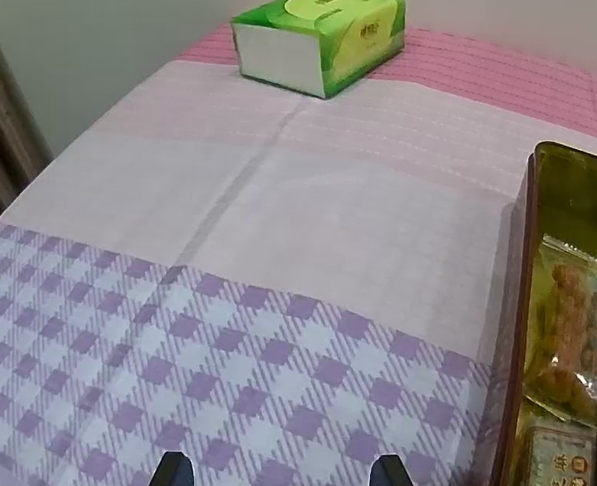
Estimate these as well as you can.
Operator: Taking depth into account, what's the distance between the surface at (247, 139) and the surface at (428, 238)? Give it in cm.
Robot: 15.1cm
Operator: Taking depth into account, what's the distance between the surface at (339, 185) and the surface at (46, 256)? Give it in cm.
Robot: 19.0cm
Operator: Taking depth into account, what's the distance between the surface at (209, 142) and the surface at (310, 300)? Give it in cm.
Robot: 16.5cm
